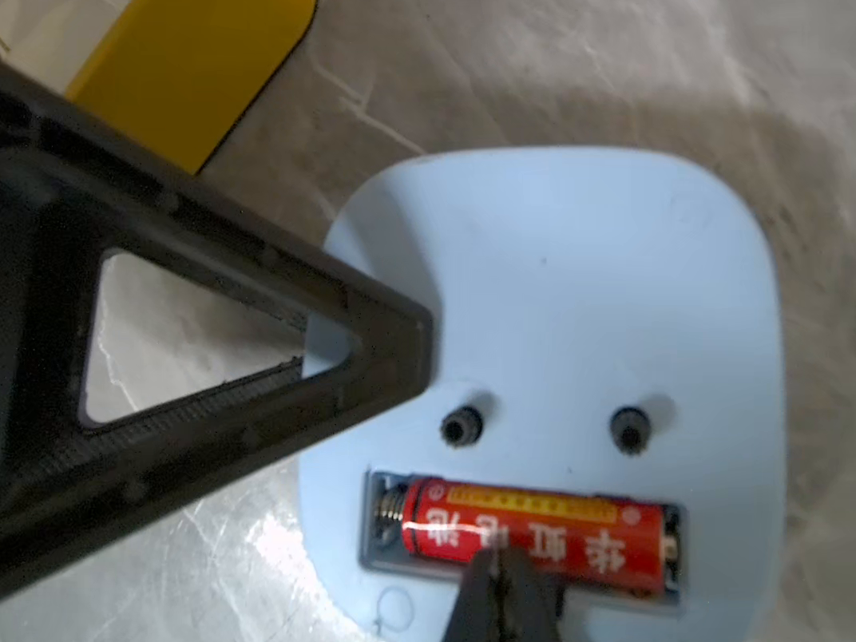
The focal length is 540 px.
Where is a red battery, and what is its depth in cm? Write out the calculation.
Location: (607, 542)
Edge pixels: (380, 512), (678, 553)
Span in the image = √((678 − 380)² + (553 − 512)²) = 301 px
Actual span ≈ 5.4 cm
Distance from the camera = focal length × actual span ÷ span in the image = 540 × 5.4 ÷ 301 = 9.7 cm
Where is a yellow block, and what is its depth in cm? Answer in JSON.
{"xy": [213, 23], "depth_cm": 13.9}
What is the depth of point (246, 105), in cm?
16.2
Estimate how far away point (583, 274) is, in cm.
9.6
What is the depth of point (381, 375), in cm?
9.4
